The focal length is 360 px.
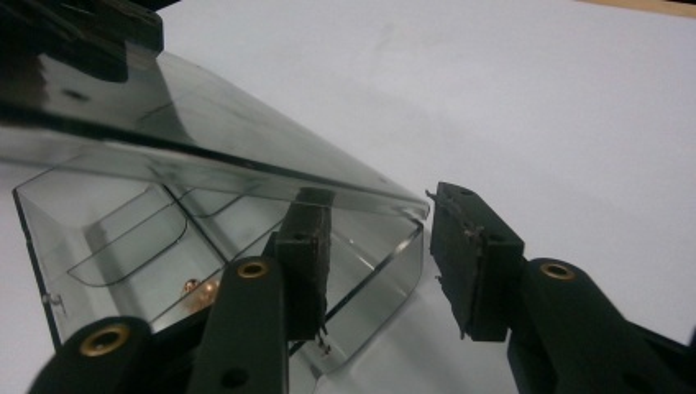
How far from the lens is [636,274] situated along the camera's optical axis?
151 millimetres

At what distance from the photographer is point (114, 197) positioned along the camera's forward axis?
0.230 meters

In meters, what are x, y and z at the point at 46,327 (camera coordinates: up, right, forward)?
(-0.068, -0.157, 0.185)

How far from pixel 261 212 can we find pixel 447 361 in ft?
0.411

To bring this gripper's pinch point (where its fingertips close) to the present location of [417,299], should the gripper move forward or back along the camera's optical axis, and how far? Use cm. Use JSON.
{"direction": "forward", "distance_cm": 4.7}

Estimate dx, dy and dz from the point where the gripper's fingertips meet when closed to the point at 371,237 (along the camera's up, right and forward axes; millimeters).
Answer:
(-14, 3, 65)

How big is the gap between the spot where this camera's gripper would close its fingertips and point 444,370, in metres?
0.073

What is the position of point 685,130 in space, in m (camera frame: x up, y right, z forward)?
(0.037, 0.190, 0.199)

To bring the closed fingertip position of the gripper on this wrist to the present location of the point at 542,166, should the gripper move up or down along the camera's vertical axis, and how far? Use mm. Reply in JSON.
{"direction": "up", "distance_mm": 23}

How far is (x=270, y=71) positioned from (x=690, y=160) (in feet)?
0.997

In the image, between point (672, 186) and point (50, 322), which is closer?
point (50, 322)

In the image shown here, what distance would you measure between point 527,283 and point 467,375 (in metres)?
0.087

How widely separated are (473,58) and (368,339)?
0.236 m

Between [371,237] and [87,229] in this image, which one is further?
[87,229]

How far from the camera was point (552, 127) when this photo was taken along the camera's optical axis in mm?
218

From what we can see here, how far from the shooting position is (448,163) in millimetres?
212

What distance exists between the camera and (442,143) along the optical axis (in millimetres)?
225

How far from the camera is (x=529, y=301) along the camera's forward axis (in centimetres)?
6.5

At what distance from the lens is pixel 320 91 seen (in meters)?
0.290

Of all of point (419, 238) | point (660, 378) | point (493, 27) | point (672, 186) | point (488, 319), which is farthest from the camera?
point (493, 27)

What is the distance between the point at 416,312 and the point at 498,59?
0.716ft

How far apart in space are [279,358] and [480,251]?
0.147 ft

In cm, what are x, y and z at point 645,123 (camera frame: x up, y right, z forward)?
(4.3, 17.5, 20.7)

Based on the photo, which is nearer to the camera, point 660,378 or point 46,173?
point 660,378

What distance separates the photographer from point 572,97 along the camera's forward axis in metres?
0.233

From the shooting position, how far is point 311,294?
0.077 m

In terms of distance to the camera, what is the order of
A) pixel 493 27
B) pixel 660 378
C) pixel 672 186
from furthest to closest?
pixel 493 27
pixel 672 186
pixel 660 378
